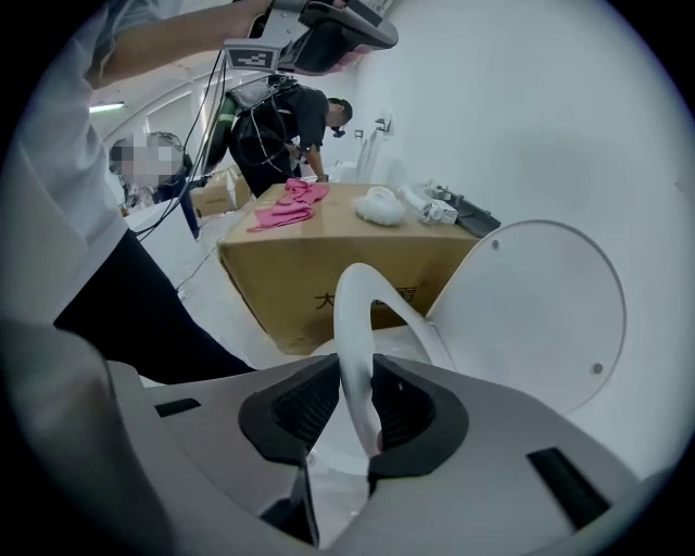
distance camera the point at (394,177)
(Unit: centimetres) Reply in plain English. Looks like 118.1 cm.
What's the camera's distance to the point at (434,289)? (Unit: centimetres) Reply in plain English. It's roughly 54.9 cm from the lens.
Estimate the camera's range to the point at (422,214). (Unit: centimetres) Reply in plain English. Close to 49.5 cm.
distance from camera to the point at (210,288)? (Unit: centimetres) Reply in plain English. Roughly 105.4 cm from the viewpoint.
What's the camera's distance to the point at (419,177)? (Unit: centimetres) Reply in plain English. Approximately 85.5 cm.
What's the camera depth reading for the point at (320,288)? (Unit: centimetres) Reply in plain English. Looks like 46.6 cm.
